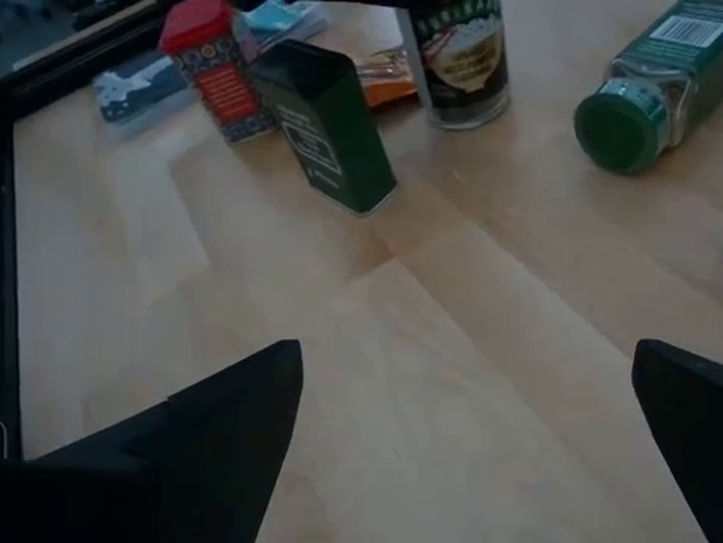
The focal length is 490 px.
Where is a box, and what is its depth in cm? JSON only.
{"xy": [324, 124], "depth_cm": 23.4}
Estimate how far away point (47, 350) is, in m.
0.276
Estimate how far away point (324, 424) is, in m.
0.207
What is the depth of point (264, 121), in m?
0.352
